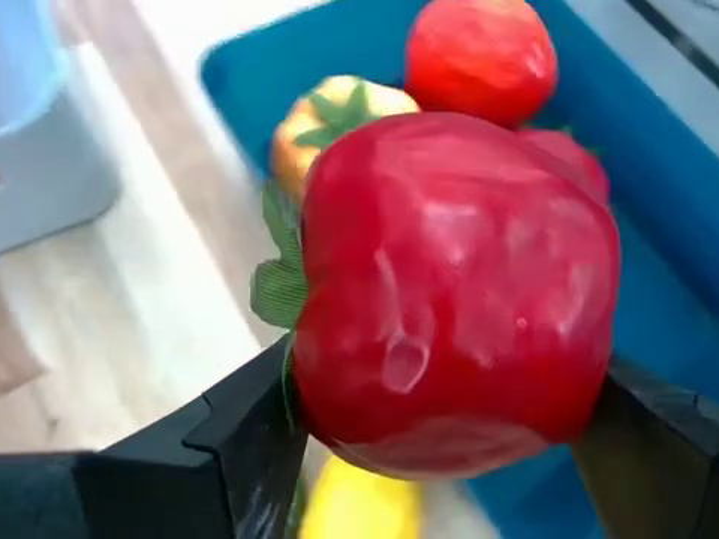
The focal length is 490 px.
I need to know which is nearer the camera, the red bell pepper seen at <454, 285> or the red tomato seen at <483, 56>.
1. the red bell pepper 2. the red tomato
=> 1
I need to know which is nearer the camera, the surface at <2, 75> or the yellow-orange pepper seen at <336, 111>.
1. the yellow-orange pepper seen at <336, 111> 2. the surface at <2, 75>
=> 1
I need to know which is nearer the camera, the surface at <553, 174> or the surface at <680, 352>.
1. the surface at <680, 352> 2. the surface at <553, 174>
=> 2
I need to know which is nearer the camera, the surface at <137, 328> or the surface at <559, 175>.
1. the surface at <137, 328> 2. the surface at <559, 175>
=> 2
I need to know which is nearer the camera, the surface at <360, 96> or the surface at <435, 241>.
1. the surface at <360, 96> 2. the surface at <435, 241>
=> 2
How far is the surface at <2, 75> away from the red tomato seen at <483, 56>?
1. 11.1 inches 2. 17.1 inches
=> 1
